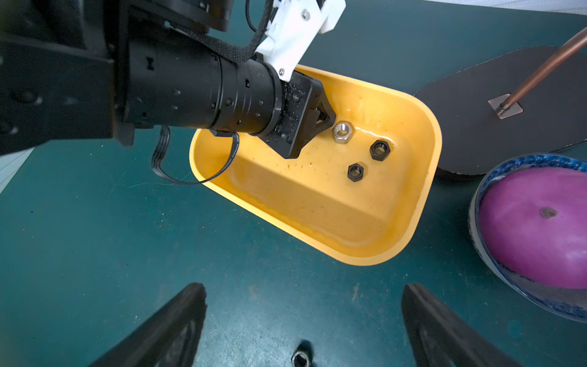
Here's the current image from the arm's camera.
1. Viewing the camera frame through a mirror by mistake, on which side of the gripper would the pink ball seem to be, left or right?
Left
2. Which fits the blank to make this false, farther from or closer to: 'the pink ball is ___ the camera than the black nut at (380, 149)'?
Farther from
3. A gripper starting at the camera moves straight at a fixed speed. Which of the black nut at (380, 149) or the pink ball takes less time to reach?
The pink ball
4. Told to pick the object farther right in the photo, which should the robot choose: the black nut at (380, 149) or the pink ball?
The pink ball
